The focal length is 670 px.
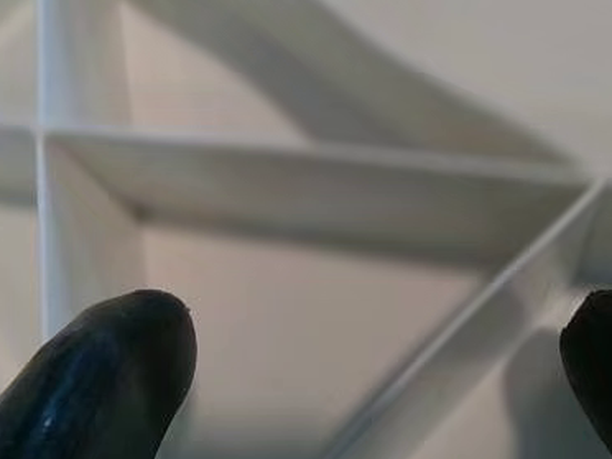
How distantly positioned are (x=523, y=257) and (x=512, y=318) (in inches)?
0.45

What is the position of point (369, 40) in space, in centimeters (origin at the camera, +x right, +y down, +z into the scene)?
(1.1, -3.4, 12.0)

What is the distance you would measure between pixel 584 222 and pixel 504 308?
17 mm

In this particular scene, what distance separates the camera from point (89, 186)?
132 millimetres

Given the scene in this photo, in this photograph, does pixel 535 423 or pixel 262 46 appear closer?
pixel 535 423

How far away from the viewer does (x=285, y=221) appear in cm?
12.3

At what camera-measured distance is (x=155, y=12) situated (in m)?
0.151

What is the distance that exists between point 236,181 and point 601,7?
0.072 m

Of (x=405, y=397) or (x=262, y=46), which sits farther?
(x=262, y=46)

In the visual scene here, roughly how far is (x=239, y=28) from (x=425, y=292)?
6.7 cm

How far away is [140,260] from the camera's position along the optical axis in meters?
0.131

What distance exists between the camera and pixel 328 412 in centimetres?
10.2

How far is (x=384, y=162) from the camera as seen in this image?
10.7 centimetres

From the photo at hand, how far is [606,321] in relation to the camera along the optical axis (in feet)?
0.285

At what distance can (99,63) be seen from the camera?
0.146m

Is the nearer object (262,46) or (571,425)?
(571,425)

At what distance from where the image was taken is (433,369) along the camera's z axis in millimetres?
100

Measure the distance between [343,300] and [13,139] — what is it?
0.243ft

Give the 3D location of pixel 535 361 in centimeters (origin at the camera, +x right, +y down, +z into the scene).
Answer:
(3.6, 2.1, 10.4)

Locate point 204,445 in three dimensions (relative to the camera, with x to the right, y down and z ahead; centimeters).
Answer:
(-1.6, 3.5, 10.7)
